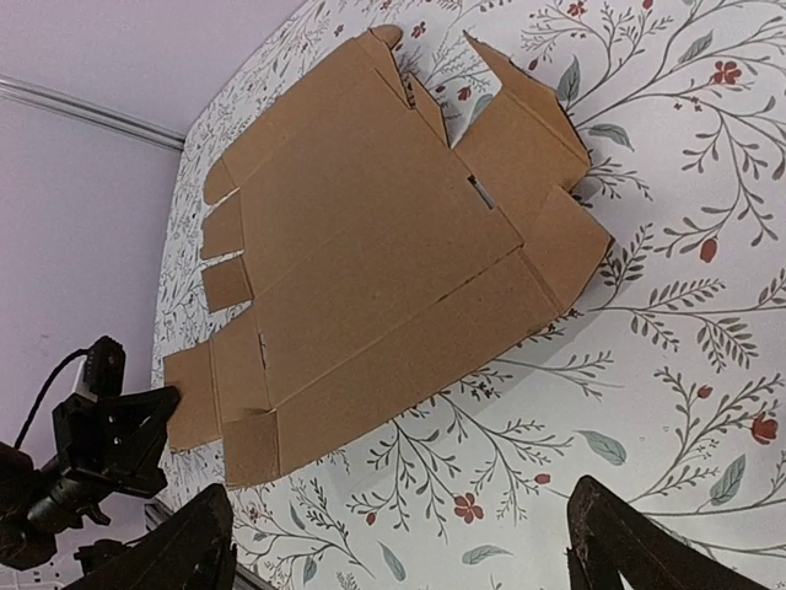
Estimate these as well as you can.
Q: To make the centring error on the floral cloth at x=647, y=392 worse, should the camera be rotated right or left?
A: left
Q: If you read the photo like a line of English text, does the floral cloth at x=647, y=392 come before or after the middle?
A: after
